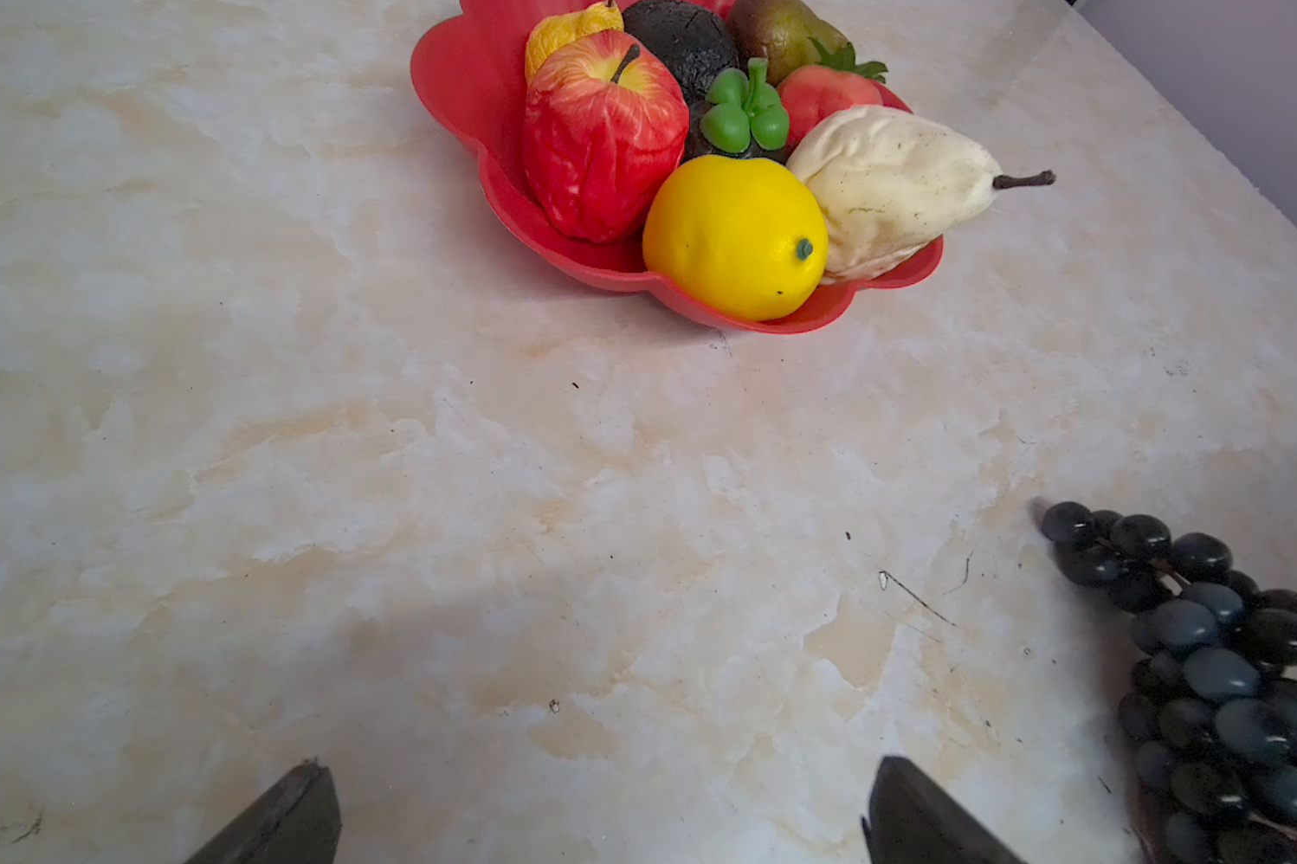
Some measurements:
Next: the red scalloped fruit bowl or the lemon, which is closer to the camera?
the lemon
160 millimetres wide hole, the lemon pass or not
yes
